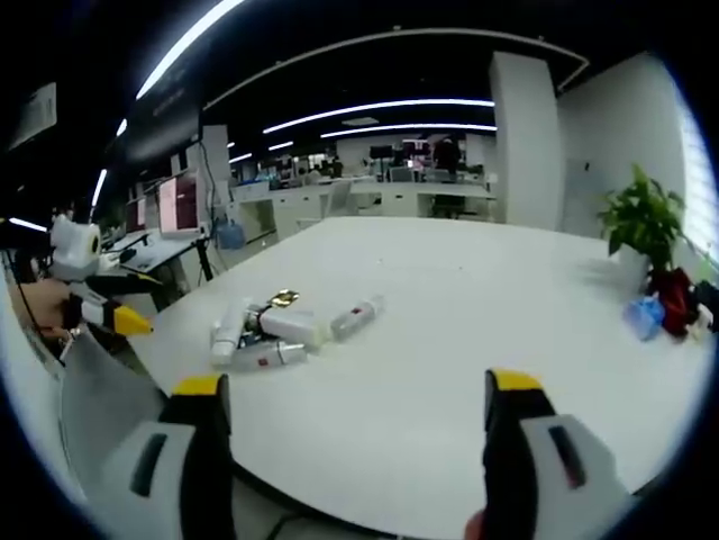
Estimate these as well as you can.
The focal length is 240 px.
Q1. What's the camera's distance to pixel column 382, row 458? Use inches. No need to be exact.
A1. 8in

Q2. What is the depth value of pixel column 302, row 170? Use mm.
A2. 5031mm

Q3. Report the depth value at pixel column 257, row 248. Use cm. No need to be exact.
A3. 338cm

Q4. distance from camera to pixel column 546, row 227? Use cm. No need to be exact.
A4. 207cm

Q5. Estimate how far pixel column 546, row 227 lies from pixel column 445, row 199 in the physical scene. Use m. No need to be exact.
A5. 1.52m

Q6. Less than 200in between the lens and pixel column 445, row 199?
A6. yes

